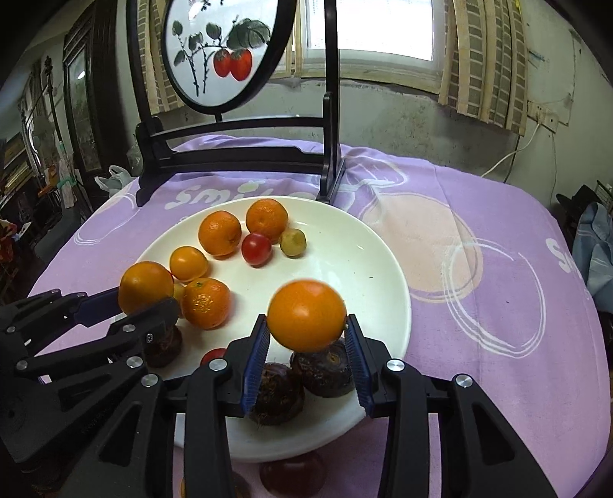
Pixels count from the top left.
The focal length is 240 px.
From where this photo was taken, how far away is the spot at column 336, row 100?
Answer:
Roughly 23.0 centimetres.
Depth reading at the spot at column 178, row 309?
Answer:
Roughly 13.0 centimetres from the viewpoint.
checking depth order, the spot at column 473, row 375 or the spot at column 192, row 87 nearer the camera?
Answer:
The spot at column 473, row 375 is closest.
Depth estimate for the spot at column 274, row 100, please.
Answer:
78.3 centimetres from the camera.
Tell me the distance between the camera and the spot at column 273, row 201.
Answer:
Maybe 23.4 centimetres.
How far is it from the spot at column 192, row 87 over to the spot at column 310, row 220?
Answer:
Roughly 29.7 centimetres in a straight line.
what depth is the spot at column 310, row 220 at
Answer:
That's 24.8 centimetres.
